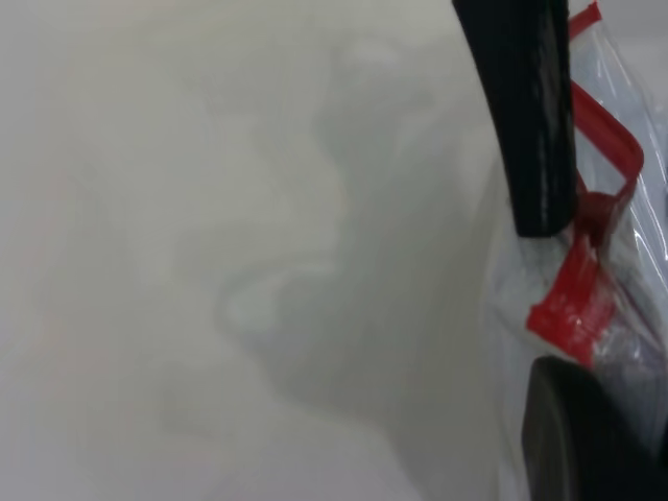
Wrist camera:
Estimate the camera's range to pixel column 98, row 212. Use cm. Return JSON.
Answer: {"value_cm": 36.1}
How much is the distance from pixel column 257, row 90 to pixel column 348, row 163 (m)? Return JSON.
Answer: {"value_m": 0.086}
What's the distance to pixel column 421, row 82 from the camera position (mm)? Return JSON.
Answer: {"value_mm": 410}
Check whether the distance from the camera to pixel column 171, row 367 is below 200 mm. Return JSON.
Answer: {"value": false}
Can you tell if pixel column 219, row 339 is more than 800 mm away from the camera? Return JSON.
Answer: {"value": false}
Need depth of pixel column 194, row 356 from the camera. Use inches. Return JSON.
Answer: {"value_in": 12.3}
